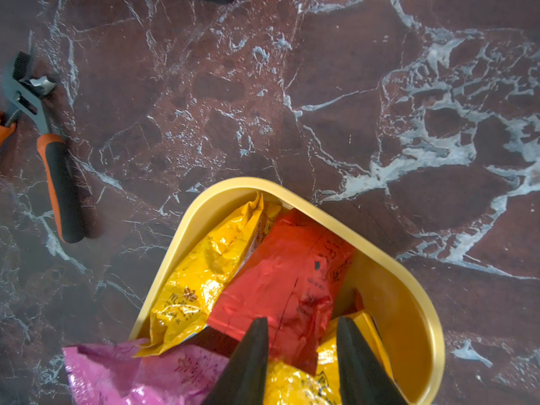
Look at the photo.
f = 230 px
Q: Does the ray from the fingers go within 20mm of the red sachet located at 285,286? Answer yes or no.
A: yes
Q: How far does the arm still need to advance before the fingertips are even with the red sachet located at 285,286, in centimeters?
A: 2.0cm ahead.
